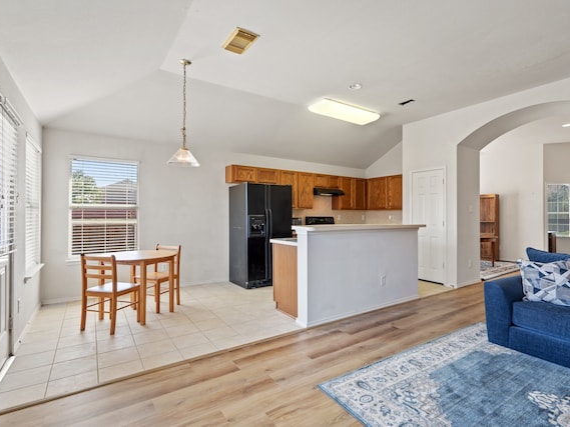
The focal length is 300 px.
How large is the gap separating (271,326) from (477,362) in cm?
190

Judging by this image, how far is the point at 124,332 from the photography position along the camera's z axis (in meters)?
3.15

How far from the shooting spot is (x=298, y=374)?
2.32m

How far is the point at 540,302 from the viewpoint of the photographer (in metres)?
2.60

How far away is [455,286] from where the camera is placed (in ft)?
15.9

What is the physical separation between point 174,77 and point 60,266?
3063 millimetres

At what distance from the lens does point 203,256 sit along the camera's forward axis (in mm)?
5476

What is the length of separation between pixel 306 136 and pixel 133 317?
4.15 meters

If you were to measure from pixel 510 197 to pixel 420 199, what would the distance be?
431 cm

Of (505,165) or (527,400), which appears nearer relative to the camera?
(527,400)

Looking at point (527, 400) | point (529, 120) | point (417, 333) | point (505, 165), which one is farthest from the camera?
point (505, 165)

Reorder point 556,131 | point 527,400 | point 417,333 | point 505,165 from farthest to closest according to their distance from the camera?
point 505,165 > point 556,131 > point 417,333 > point 527,400

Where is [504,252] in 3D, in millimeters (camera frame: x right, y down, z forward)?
(5803, 1032, 7935)

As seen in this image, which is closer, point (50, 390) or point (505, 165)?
point (50, 390)

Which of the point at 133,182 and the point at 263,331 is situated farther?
the point at 133,182

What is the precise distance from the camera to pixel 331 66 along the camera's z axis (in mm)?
3453

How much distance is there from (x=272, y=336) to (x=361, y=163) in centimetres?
539

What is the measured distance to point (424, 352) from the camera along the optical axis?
2.61m

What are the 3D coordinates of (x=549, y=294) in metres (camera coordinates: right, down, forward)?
(2.28, 0.70, 2.58)

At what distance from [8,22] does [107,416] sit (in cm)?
252

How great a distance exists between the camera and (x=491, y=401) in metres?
1.91

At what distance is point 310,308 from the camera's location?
3270mm

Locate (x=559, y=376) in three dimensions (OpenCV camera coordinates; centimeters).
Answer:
(200, 119, 218)
